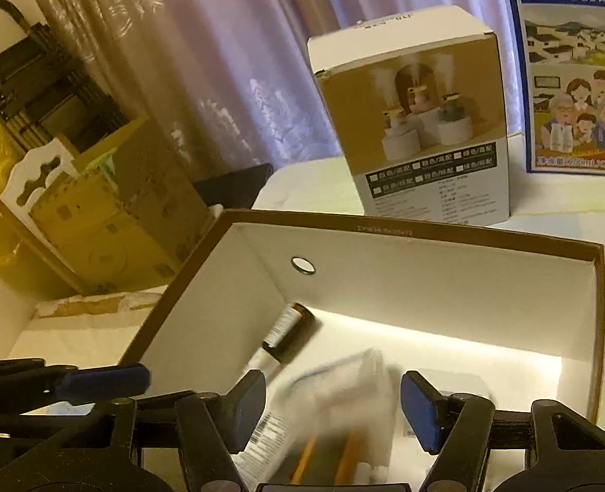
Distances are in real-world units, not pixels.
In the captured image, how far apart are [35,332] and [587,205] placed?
152.5 cm

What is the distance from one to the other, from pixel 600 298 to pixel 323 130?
1369 mm

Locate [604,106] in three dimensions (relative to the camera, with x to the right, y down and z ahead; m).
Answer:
(0.277, -0.142, 0.262)

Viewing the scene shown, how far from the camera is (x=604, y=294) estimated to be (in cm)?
13.0

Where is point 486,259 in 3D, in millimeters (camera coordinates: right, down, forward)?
(98, 6, 189)

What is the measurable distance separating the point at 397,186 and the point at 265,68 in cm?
116.0

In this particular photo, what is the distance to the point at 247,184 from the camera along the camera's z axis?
148.4 centimetres

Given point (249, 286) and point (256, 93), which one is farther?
point (256, 93)

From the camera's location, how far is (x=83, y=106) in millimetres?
1403

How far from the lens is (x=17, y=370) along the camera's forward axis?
6.17 inches

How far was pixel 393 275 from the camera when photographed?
9.56 inches

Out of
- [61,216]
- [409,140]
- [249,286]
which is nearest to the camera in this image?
[409,140]

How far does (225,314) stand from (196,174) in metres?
1.52

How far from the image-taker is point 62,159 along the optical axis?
44.25 inches

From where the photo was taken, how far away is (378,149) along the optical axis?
0.919 feet

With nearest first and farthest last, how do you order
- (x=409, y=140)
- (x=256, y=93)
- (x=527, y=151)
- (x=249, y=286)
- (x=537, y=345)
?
(x=537, y=345)
(x=409, y=140)
(x=249, y=286)
(x=527, y=151)
(x=256, y=93)

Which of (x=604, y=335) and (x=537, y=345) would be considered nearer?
(x=604, y=335)

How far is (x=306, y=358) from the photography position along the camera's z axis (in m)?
0.30

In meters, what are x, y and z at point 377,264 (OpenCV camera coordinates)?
(0.048, 0.011, 0.242)

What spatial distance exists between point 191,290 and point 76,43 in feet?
5.46

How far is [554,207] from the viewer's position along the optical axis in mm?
312

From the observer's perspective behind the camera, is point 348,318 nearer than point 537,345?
No

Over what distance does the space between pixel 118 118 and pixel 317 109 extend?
0.91 meters
